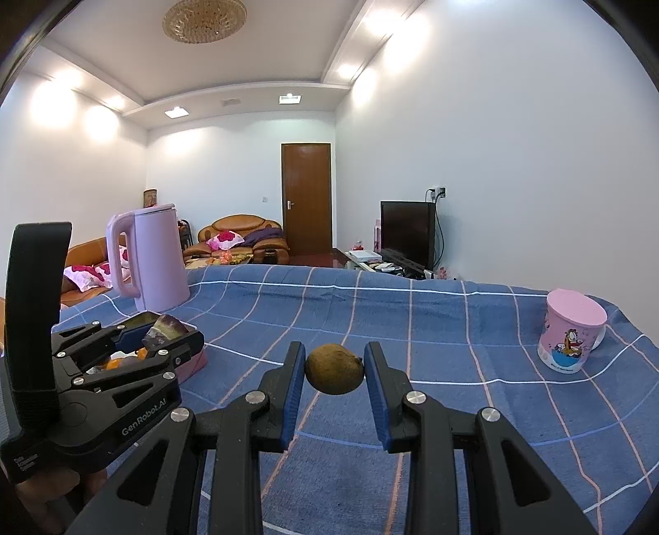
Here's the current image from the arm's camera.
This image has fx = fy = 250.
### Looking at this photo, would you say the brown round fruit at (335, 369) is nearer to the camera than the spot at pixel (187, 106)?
Yes

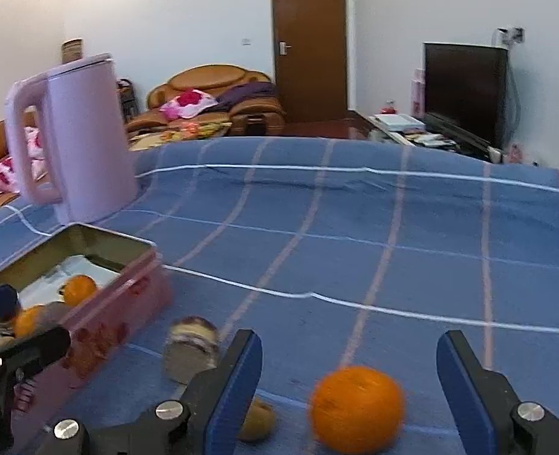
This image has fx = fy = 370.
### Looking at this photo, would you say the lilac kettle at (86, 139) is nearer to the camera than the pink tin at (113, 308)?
No

